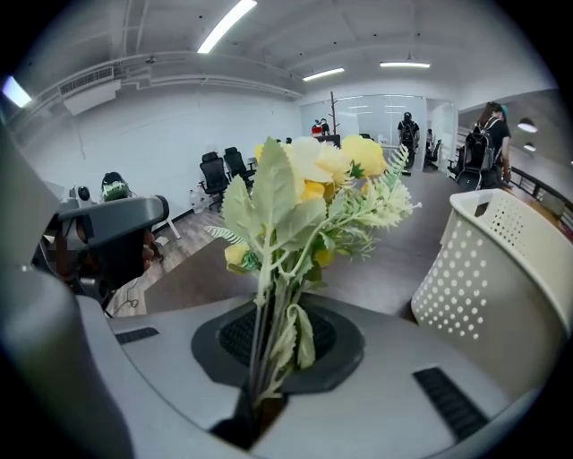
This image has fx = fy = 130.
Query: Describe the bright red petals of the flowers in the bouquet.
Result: The petals in the bouquet are not red; they are yellow and pale cream.
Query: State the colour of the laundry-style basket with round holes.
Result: Off-white or cream
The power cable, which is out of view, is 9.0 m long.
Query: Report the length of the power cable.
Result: The power cable is 9.0 m long.
Query: Could you work out the distance between the blooms located at x=313, y=176 and the spot at x=374, y=298 in centimetres?
Result: 18.2cm
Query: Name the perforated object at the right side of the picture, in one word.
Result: Basket
